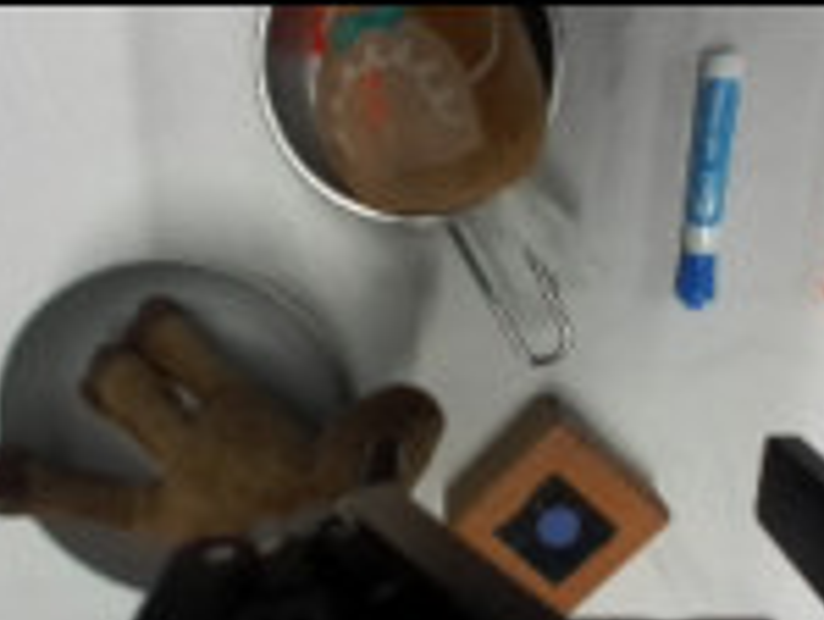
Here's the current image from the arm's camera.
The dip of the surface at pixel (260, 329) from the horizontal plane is 7°.
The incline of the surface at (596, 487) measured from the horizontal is 0°.
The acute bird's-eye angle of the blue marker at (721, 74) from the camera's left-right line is 89°.
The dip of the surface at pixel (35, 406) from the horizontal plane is 73°.
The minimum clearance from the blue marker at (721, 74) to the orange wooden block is 81 mm.
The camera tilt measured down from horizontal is 79°.
